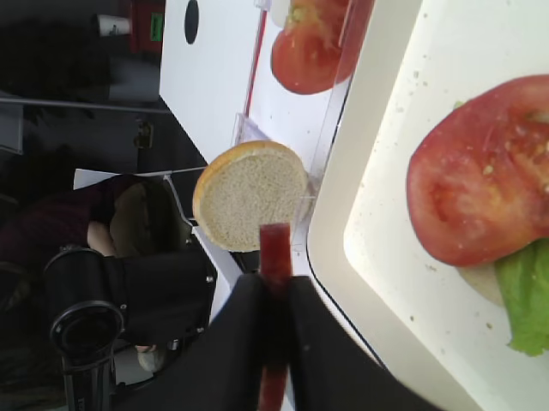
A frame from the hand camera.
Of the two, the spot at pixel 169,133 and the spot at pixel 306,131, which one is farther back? the spot at pixel 169,133
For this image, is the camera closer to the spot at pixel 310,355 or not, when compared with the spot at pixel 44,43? yes
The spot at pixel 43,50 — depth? about 279 centimetres
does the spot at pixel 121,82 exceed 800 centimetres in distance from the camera no
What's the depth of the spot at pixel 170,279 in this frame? about 43 centimetres
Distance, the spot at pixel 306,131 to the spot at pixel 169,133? about 318 centimetres
